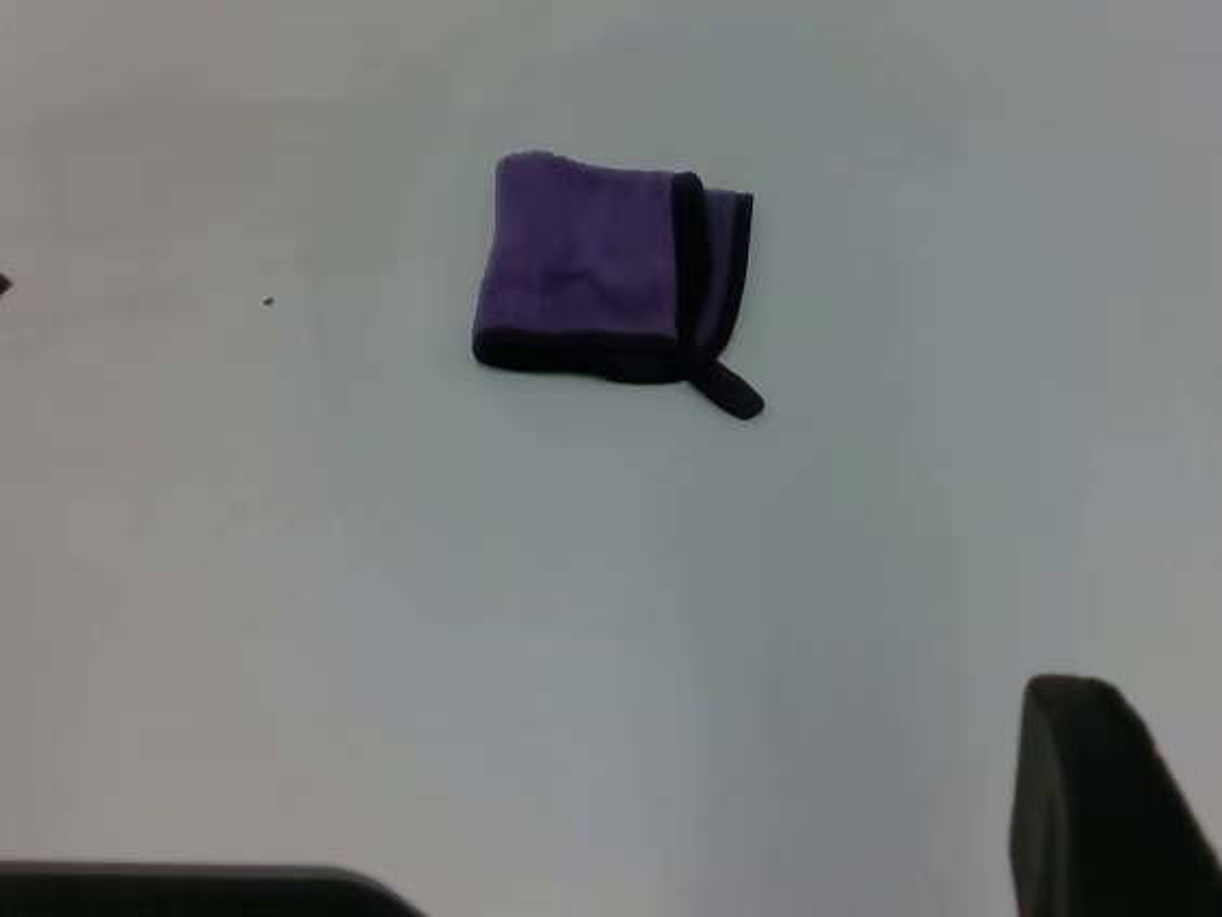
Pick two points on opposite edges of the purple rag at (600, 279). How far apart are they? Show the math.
Real size ≈ 11.2 cm
Opposite edges: (489, 263), (740, 299)
Apparent size = √((740 - 489)² + (299 - 263)²) = 254 px
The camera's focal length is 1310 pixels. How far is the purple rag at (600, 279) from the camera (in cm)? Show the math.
Depth = focal length × real size / apparent size = 1310 × 11.2 / 254 = 57.8 cm
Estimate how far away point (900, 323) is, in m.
0.588
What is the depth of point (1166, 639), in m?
0.510
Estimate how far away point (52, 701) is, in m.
0.487
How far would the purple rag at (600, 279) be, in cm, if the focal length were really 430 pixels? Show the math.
Depth = focal length × real size / apparent size = 430 × 11.2 / 254 = 19.0 cm
